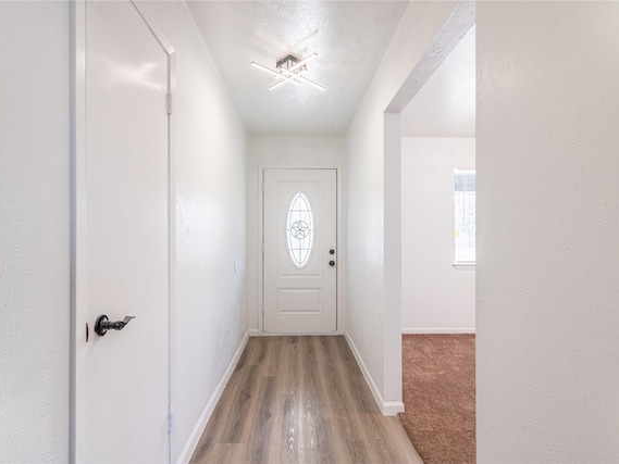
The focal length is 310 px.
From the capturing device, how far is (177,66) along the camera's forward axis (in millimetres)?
1609

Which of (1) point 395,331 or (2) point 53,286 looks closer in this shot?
(2) point 53,286

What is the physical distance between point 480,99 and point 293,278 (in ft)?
10.6

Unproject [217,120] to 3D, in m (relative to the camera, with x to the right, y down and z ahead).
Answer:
(-0.72, -0.87, 2.39)

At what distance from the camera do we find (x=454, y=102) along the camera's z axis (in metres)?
2.99

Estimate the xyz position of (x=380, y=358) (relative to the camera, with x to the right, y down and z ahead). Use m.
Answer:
(0.52, 0.93, 2.30)

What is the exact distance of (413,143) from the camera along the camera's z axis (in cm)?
398

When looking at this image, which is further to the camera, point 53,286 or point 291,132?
point 291,132

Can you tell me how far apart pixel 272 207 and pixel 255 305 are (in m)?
1.30

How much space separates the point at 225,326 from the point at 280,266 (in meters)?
1.45

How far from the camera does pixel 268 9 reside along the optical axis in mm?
1702

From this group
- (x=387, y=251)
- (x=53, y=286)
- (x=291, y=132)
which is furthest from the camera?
(x=291, y=132)

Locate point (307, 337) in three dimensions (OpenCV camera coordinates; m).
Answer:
(-0.03, 1.32, 3.89)

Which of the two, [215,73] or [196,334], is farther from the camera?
[215,73]

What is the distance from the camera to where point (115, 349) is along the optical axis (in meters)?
1.05

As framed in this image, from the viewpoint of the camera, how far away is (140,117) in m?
1.22

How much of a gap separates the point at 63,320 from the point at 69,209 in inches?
11.8

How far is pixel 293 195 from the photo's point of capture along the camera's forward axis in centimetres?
402

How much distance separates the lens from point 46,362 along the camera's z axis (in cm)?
76

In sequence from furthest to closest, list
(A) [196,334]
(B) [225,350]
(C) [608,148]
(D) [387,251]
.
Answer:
(B) [225,350]
(D) [387,251]
(A) [196,334]
(C) [608,148]

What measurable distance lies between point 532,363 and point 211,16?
2.19 meters

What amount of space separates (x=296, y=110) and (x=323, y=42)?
1127 mm

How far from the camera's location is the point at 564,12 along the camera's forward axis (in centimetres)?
72
